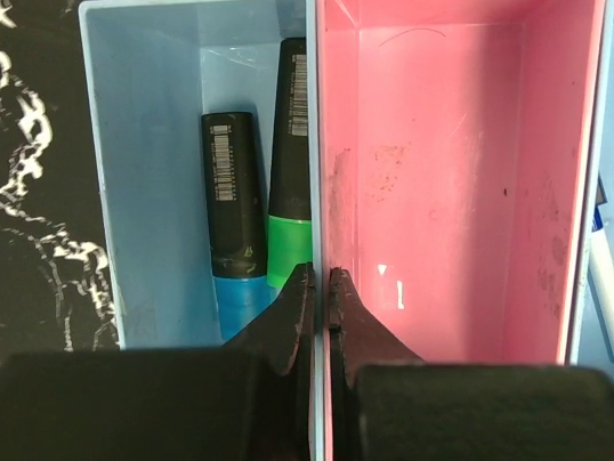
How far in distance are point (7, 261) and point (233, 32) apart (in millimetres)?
183

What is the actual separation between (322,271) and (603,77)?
9.8 centimetres

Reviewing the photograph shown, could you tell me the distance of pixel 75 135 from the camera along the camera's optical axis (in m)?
0.226

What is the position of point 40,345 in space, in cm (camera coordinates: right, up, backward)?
(-15.2, -6.5, -26.2)

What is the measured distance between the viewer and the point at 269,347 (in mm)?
82

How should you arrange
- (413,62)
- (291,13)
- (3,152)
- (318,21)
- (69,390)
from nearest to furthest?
(69,390)
(318,21)
(291,13)
(413,62)
(3,152)

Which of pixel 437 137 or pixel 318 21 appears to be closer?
pixel 318 21

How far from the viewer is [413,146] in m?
0.185

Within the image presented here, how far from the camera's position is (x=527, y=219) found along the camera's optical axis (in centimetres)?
16.4

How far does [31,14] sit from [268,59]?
0.119 m

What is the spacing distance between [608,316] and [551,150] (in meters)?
0.098

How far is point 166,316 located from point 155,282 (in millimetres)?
17

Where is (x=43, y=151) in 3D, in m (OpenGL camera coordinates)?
(-0.134, 0.041, -0.232)

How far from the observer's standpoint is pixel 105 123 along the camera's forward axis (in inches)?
6.14

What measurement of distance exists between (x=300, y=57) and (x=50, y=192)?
151 mm

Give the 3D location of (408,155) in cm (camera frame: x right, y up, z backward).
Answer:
(4.3, 3.2, -18.6)

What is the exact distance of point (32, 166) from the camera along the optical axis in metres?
0.235

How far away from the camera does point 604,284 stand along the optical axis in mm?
188

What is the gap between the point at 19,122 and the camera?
230 millimetres

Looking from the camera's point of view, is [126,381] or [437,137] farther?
[437,137]

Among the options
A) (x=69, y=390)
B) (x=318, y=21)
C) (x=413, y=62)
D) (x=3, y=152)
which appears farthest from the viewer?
(x=3, y=152)

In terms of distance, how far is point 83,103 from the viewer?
22.1 centimetres

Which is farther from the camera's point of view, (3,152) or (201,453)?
(3,152)
